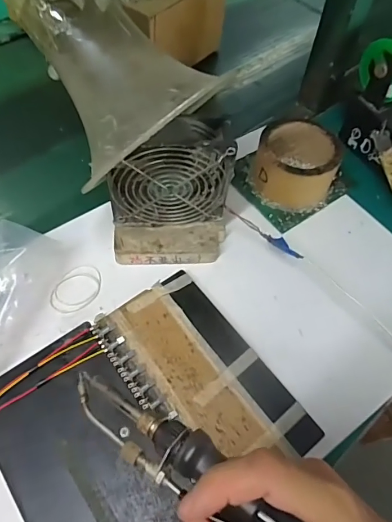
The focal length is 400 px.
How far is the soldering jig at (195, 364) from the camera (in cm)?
36.8
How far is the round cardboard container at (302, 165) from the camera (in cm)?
48.0
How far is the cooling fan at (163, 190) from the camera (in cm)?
39.3
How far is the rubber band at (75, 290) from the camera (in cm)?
41.6
